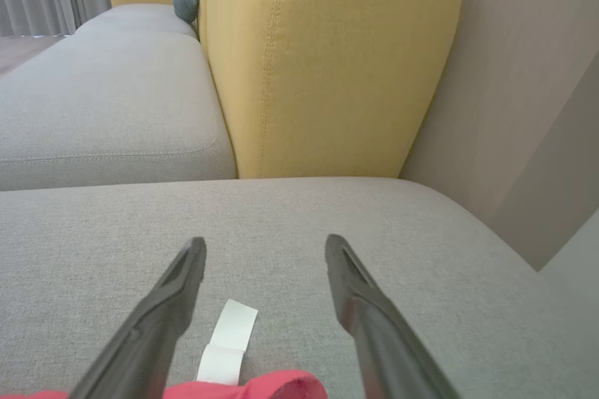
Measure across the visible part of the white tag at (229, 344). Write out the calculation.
True size ~ 2.6 cm
Opposite edges: (210, 339), (246, 349)
Apparent size = sqrt((246 - 210)**2 + (349 - 339)**2) = 37 px
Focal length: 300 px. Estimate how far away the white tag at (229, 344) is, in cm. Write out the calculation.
Depth = focal length * true size / apparent size = 300 * 2.6 / 37 = 21.1 cm
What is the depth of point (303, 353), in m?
0.204
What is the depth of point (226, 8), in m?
0.594
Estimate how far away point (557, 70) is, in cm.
32.7
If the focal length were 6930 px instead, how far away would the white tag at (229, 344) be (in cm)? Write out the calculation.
Depth = focal length * true size / apparent size = 6930 * 2.6 / 37 = 487.0 cm
